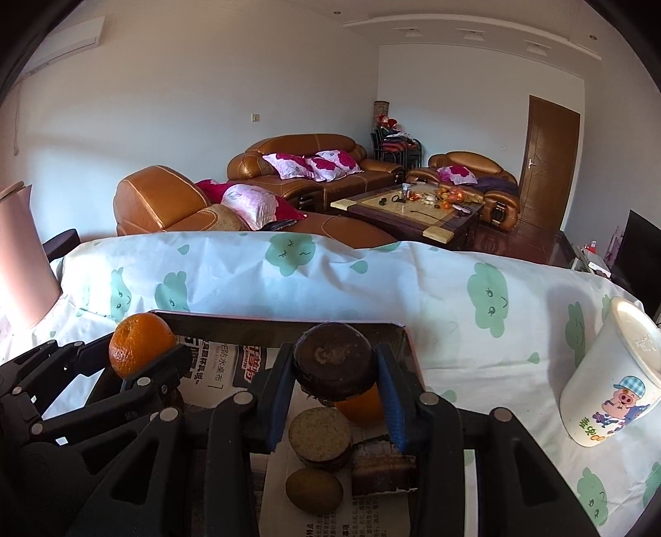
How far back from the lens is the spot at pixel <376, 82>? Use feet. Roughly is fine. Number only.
11
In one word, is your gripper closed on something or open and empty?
Closed
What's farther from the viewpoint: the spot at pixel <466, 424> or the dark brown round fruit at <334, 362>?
dark brown round fruit at <334, 362>
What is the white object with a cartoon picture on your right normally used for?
It is a cup, normally used for holding drinks.
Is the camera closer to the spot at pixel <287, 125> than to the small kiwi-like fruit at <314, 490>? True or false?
false
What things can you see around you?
I can see brown sofas with pink and white cushions, a low table, a door, a pink jug, a white cup, and a newspaper-lined tray with oranges and brown items.
